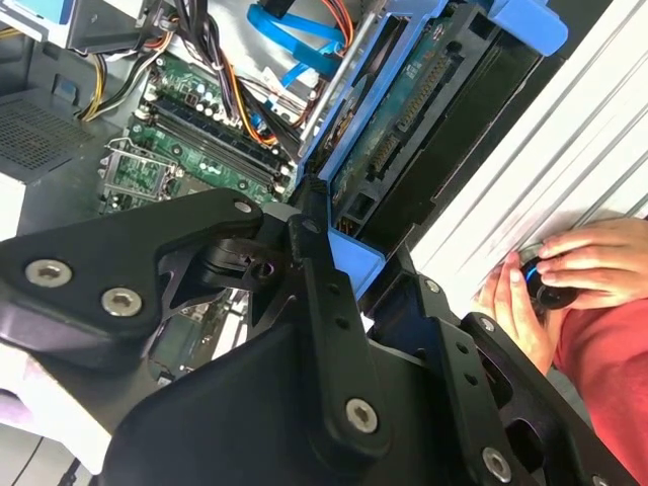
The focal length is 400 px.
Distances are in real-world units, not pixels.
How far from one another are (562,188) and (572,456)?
0.430m

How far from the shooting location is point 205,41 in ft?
1.012

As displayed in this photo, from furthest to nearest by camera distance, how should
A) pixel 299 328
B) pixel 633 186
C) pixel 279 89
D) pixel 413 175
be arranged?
pixel 633 186 > pixel 279 89 > pixel 413 175 > pixel 299 328

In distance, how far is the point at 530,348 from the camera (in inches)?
18.79

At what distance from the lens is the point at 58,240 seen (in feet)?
0.228

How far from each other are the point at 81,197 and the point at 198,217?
0.369m

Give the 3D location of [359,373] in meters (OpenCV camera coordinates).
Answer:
(0.007, 0.023, 0.070)

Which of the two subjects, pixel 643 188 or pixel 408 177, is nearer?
pixel 408 177

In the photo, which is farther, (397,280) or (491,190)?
(491,190)

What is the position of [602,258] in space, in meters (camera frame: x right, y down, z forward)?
(0.287, 0.018, 0.406)

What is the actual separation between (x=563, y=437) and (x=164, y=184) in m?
0.420

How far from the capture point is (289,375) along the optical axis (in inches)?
2.85

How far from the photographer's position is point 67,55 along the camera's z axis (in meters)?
0.381

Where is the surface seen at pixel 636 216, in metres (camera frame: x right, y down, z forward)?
(0.359, -0.029, 0.454)

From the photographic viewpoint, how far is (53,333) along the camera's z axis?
5.9 centimetres

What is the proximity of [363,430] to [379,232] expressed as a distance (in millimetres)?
82

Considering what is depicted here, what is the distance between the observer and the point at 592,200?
1.462 ft

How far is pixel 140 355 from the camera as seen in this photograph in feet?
0.217

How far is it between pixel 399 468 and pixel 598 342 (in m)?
0.758

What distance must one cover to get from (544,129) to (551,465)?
404 millimetres

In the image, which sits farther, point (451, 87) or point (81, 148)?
point (81, 148)

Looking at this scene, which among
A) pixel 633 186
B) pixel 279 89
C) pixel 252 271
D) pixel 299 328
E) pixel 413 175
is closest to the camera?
pixel 299 328

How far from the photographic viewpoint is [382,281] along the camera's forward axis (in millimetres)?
134
